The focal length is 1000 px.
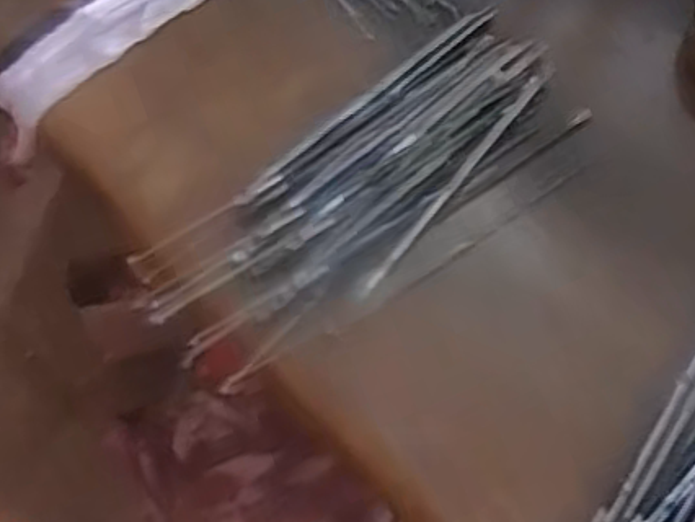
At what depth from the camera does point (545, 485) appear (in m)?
0.471

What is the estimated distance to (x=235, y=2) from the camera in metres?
0.601

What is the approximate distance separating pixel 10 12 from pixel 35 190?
618mm

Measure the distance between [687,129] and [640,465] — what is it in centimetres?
19.5

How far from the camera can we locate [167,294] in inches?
20.37

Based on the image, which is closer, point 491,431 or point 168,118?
point 491,431

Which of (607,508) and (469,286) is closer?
(607,508)

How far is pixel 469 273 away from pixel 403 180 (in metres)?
0.060

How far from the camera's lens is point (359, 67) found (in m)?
0.574

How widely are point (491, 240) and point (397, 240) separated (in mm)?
50

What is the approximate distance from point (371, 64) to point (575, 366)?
0.206m

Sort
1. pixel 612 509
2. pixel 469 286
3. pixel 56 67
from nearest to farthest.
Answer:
1. pixel 612 509
2. pixel 469 286
3. pixel 56 67

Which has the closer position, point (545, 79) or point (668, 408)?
point (668, 408)

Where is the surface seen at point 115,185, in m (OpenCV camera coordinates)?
(-0.127, -0.042, 0.547)

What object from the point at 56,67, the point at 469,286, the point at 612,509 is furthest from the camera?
the point at 56,67

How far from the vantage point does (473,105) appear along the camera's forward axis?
0.551 meters

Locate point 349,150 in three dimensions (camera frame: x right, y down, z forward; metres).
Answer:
(0.001, -0.060, 0.539)

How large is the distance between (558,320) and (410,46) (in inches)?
7.19

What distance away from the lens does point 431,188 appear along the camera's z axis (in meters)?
0.532

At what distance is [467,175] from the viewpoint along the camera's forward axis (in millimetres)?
537

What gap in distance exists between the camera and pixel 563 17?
584mm

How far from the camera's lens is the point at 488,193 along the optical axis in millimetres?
535

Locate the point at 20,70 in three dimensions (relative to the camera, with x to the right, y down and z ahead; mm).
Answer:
(-189, -110, 573)
